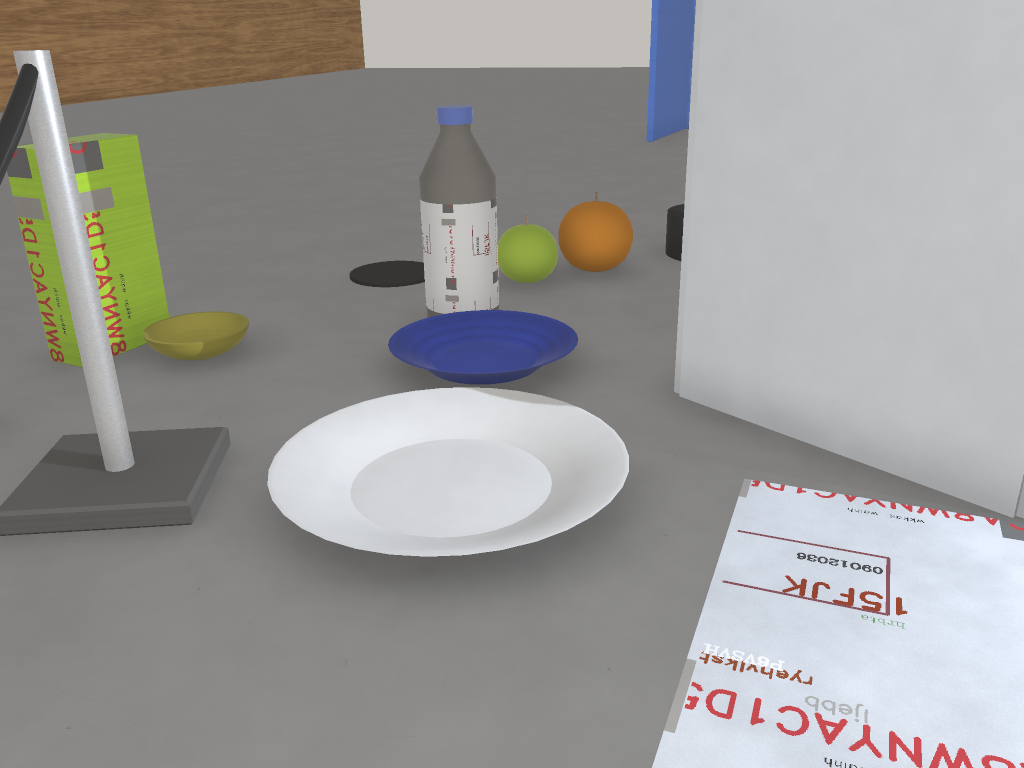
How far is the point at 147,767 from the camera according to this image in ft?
1.058

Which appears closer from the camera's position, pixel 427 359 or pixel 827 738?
pixel 827 738

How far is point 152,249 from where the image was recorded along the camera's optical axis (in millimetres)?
742

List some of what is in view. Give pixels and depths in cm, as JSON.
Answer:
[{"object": "coaster", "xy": [389, 274], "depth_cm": 93.0}, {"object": "bottle", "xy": [459, 219], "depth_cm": 73.1}]

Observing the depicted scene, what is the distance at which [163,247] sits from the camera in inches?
42.52

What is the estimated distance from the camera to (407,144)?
1940 mm

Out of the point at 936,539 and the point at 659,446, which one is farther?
the point at 659,446

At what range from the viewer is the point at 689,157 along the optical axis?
1.873 feet

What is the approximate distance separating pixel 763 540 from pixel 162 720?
0.961 ft

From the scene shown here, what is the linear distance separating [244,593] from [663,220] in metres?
0.878

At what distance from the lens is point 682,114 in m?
2.057

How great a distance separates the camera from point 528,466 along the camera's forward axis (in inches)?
20.68

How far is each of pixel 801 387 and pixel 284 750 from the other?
37.0 centimetres

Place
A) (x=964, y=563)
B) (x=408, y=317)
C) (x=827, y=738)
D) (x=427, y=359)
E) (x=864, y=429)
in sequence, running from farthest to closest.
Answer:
(x=408, y=317), (x=427, y=359), (x=864, y=429), (x=964, y=563), (x=827, y=738)

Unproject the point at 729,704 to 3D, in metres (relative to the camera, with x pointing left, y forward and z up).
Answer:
(-0.086, 0.346, -0.126)

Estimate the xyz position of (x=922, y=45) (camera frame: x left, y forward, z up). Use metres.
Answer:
(-0.206, 0.441, 0.170)

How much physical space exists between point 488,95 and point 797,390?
2.812m

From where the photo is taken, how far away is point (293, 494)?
18.60 inches
